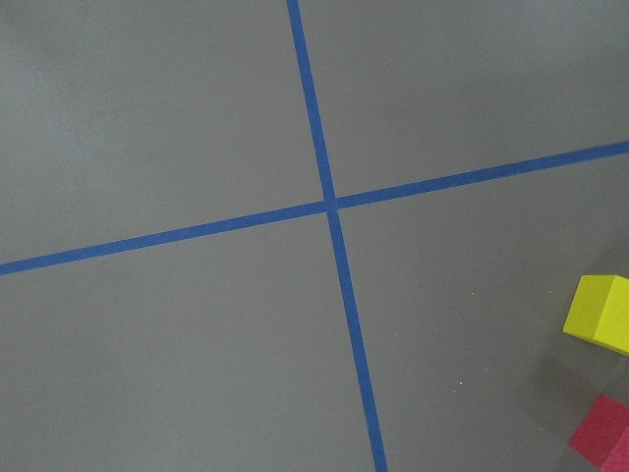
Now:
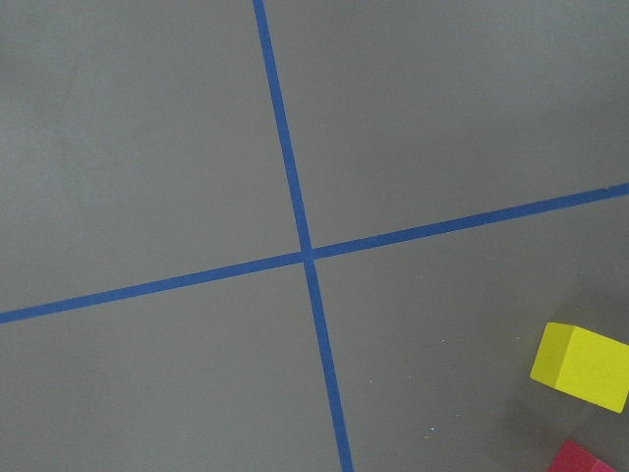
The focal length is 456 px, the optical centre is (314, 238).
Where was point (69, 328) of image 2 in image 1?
[82, 279]
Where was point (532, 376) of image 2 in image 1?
[565, 329]
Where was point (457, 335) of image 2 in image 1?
[487, 288]
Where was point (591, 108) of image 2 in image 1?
out of view
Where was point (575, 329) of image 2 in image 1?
[615, 279]
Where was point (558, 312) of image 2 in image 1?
[593, 264]
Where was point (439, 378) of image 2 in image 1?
[468, 331]
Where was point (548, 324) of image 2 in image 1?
[583, 277]
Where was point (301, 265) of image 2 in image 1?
[324, 214]
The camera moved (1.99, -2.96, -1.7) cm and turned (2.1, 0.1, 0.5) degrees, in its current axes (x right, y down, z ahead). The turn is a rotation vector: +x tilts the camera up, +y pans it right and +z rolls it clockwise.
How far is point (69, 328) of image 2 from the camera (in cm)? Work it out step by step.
Same point in image 1: (82, 279)
Lens distortion: small
Without the rotation = (82, 279) rotated by (-2.1, -0.1, -0.5) degrees = (80, 298)
Disparity in y = 298 − 328 = -30 px
Pixels from centre = 298 − 238 = 60 px
Depth = (focal length × move down − pixels from centre × move ahead) / disparity = (456 × (-2.96) − 60 × (-1.7)) / (-30) = (-1349.76 − (-102)) / (-30) = -1247.76 / (-30) = 41.6 cm
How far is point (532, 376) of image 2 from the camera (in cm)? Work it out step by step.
Same point in image 1: (565, 329)
Lens distortion: small
Without the rotation = (565, 329) rotated by (-2.1, -0.1, -0.5) degrees = (567, 344)
Disparity in x = 567 − 532 = 35 px
Pixels from centre = 567 − 314 = 253 px
Depth = (focal length × move right − pixels from centre × move ahead) / disparity = (456 × 1.99 − 253 × (-1.7)) / 35 = (907.44 − (-430.1)) / 35 = 1337.54 / 35 = 38.2 cm
